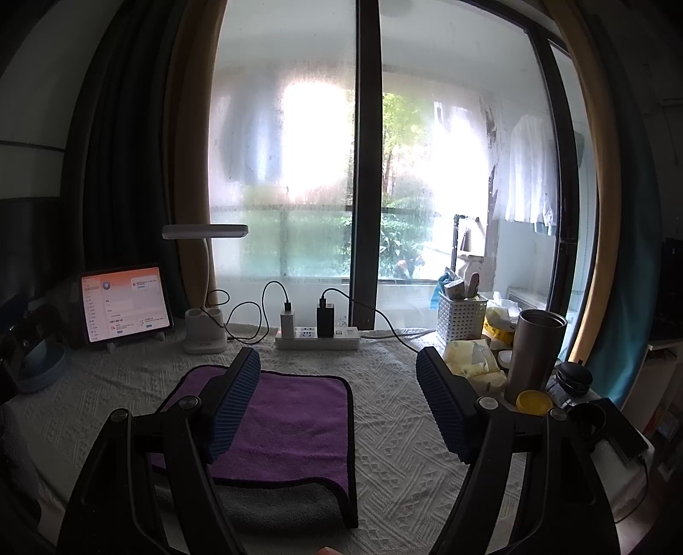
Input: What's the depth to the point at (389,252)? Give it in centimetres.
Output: 75.4 centimetres.
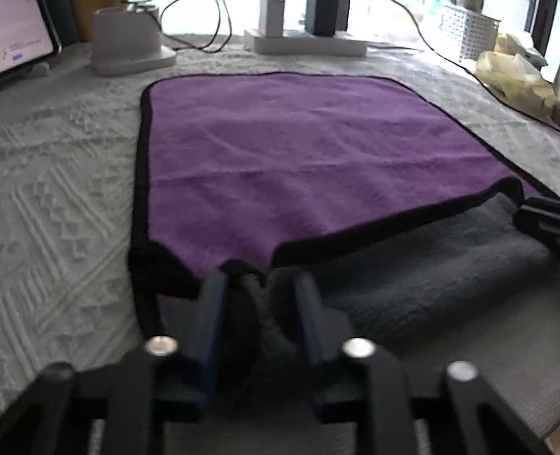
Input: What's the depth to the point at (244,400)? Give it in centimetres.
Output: 10.9 centimetres.
